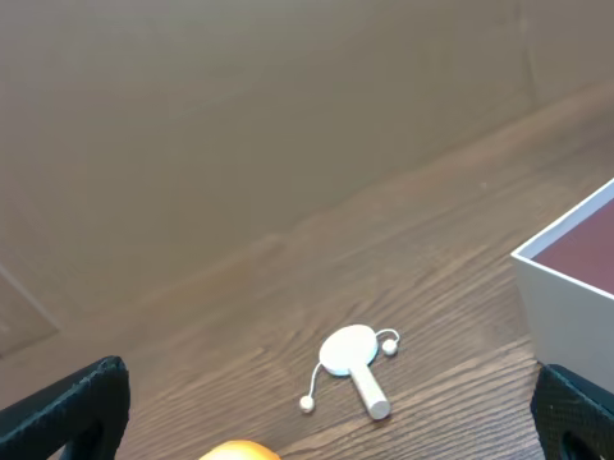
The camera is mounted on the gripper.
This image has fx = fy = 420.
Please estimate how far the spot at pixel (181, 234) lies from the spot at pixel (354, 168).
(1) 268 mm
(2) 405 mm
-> (1) 268 mm
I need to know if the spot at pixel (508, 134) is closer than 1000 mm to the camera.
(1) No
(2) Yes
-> (2) Yes
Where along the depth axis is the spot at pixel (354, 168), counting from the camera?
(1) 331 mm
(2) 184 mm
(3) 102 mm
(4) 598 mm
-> (4) 598 mm
